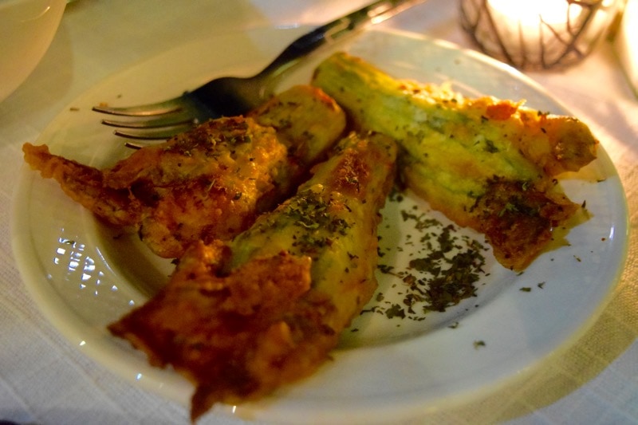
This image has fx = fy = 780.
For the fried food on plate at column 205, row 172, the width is 4.1cm.
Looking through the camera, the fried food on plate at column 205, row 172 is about 28.7cm away.
